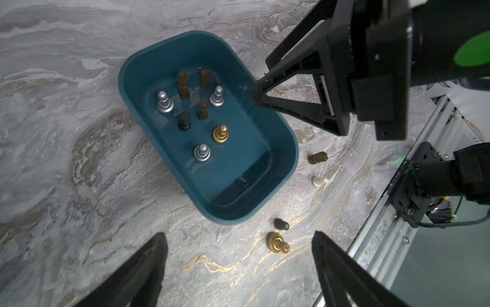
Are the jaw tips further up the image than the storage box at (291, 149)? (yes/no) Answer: No.
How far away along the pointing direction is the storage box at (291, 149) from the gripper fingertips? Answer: Approximately 6 in.
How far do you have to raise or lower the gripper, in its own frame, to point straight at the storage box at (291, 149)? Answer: Down 1 in.
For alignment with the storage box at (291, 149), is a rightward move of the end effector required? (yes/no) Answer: yes
